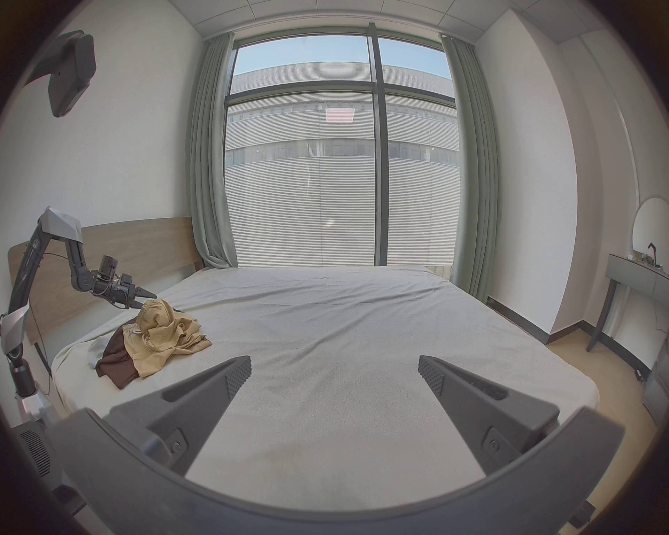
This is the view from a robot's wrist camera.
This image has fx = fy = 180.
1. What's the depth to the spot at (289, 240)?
1.58 m.
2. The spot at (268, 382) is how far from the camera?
0.40 m.
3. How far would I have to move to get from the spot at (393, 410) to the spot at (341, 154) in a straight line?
1.69 m.
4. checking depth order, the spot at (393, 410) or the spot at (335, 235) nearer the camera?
The spot at (393, 410).
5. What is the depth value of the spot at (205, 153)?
1.15 m.
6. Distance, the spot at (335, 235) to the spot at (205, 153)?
1.35 m.
